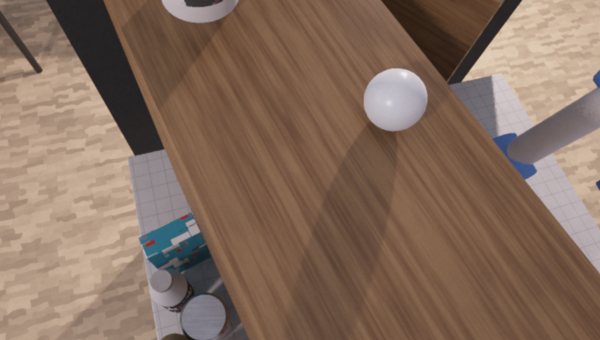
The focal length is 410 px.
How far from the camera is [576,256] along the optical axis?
258 mm

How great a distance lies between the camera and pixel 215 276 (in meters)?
0.759

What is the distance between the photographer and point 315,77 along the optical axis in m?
0.296

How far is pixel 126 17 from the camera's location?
301 mm

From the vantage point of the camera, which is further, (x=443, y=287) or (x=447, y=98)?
(x=447, y=98)

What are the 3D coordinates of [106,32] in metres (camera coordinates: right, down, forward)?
(-0.310, -0.221, 0.651)

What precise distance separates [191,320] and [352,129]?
18.52 inches

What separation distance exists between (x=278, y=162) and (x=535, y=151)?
589 mm

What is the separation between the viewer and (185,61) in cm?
29.0

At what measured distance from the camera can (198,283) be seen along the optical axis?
75.0 centimetres

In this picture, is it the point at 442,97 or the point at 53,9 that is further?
the point at 53,9

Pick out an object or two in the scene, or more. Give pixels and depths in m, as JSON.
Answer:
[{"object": "bottle", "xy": [170, 290], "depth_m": 0.598}, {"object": "box", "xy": [175, 245], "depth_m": 0.613}, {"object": "can", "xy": [205, 319], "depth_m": 0.624}, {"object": "ball", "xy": [395, 100], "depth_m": 0.250}]

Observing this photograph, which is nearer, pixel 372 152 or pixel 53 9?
pixel 372 152

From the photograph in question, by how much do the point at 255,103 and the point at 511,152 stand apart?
592 mm

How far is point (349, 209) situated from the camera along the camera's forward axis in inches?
10.06

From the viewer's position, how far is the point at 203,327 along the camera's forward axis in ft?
2.029

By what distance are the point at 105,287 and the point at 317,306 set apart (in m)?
1.375

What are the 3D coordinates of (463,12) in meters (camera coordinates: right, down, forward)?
(0.146, -0.141, 0.375)
